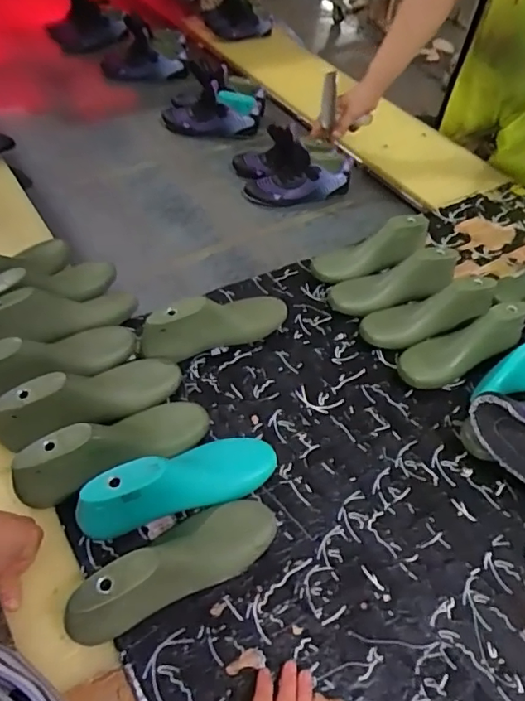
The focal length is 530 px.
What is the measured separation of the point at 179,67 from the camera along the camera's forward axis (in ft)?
5.02

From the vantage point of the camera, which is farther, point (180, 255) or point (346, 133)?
point (346, 133)

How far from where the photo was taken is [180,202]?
3.812ft

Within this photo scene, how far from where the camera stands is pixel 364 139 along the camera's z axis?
124.7 centimetres

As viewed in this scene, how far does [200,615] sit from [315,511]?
0.18m

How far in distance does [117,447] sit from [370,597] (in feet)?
1.11

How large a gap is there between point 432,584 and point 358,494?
13.3cm

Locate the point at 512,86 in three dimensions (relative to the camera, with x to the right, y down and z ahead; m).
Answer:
(0.533, -0.564, 1.140)

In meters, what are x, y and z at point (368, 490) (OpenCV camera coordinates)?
(0.138, 0.182, 0.691)

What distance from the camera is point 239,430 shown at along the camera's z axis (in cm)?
73.3

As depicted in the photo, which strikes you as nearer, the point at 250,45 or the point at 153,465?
the point at 153,465

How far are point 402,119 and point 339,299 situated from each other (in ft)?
2.25

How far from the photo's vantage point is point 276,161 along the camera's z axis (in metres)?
1.22

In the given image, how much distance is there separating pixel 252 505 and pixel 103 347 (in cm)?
31.3

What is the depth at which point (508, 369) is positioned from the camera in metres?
0.77

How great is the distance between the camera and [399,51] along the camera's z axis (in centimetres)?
110.4

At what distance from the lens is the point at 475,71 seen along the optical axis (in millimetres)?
1169

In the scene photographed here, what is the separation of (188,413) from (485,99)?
1.01 metres

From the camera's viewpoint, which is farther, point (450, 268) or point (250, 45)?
point (250, 45)

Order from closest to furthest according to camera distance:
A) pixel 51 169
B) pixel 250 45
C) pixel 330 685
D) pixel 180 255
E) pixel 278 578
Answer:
pixel 330 685 < pixel 278 578 < pixel 180 255 < pixel 51 169 < pixel 250 45

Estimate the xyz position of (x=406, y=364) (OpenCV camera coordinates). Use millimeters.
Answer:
(219, 21, 809)

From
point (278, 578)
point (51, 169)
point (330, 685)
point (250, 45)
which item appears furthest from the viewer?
point (250, 45)

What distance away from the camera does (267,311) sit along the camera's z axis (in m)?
0.84
